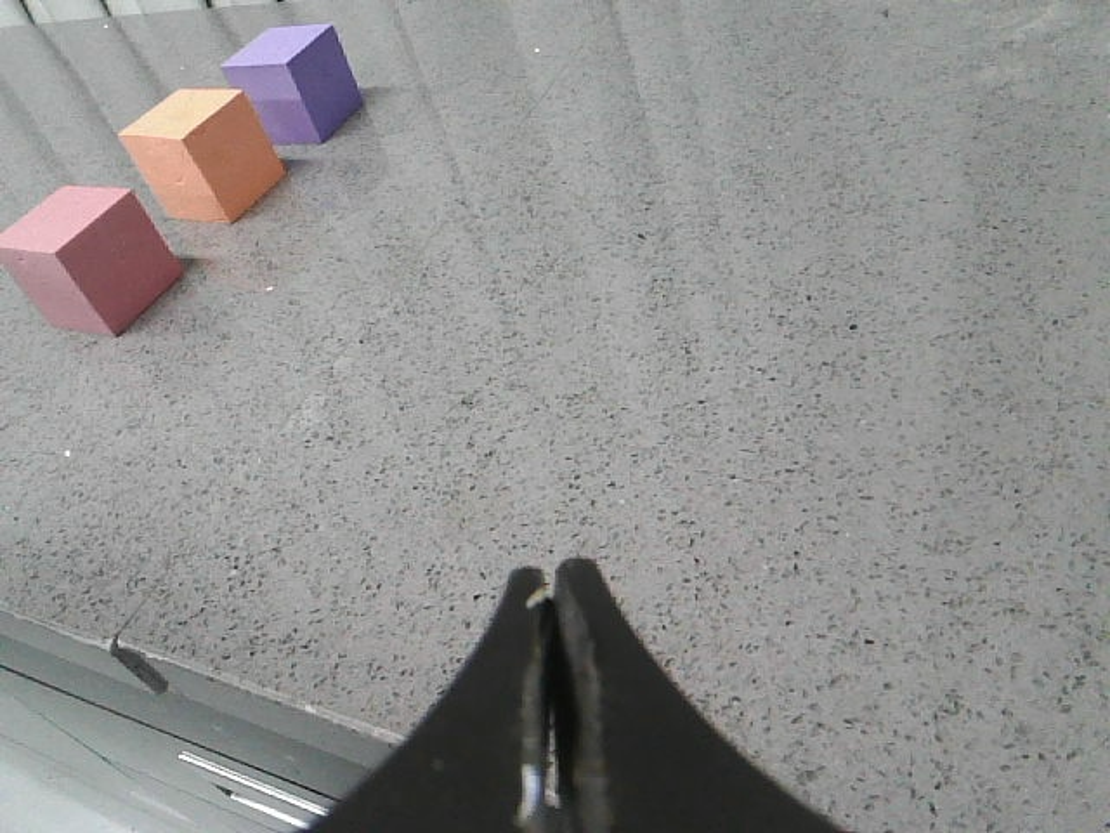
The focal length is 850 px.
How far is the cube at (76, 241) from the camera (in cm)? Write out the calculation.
Physical span ≈ 8.4 cm
Edge pixels: (44, 199), (135, 318)
Apparent span = √((135 − 44)² + (318 − 199)²) = 150 px
Depth = focal length × physical span / apparent span = 850 × 8.4 / 150 = 47.6 cm
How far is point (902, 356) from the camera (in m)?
0.342
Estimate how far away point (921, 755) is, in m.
0.237
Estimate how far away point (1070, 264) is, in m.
0.357
